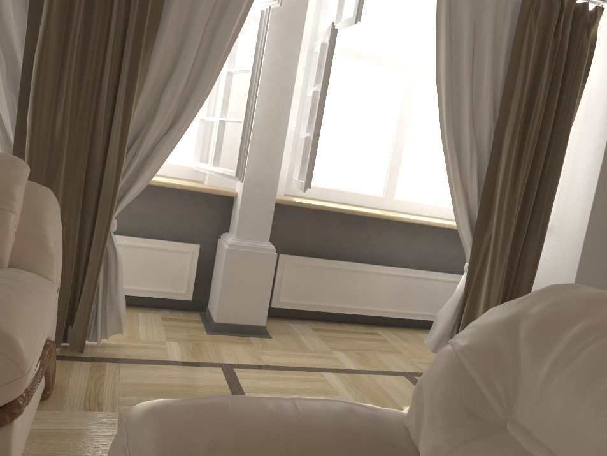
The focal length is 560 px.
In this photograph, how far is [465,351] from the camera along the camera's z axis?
106 cm

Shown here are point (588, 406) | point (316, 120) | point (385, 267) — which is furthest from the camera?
point (385, 267)

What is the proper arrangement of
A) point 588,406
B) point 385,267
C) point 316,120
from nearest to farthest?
1. point 588,406
2. point 316,120
3. point 385,267

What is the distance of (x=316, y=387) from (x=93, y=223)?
4.26 feet

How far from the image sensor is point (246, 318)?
3.28 meters

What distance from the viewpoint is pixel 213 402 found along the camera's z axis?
108 cm

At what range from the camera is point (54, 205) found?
2.13m

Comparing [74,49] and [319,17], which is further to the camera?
[319,17]

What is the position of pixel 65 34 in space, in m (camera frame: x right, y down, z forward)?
(-1.02, -0.83, 2.43)

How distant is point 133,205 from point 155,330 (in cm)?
77

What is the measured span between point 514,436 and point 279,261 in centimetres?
272

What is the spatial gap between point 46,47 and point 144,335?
58.3 inches

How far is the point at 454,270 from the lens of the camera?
4128 mm

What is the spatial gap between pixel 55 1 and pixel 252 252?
157 centimetres

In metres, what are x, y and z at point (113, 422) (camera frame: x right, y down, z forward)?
(-0.69, 0.71, 2.06)

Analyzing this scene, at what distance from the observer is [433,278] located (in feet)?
13.0

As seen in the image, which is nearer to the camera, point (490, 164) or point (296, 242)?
point (490, 164)

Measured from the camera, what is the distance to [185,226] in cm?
350

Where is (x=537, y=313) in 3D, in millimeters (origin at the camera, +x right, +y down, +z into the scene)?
(435, 159, 1044)

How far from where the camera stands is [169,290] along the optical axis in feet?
11.2

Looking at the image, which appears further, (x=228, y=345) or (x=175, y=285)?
(x=175, y=285)

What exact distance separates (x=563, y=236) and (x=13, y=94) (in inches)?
122

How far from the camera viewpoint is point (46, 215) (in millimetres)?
2037
